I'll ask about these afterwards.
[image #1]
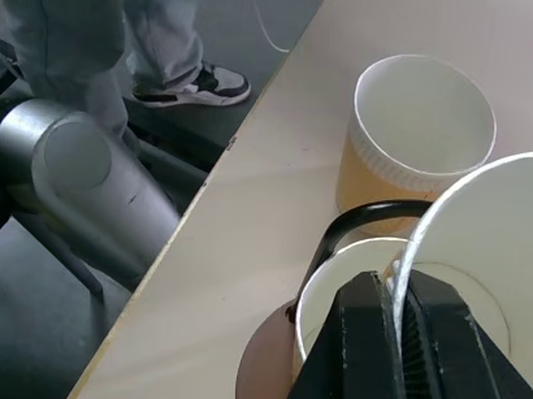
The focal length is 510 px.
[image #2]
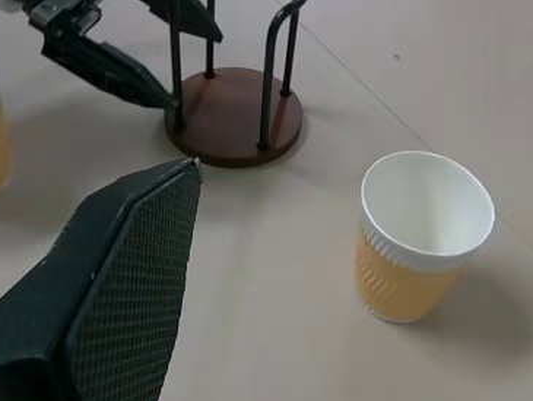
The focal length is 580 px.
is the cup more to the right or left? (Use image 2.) right
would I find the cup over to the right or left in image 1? right
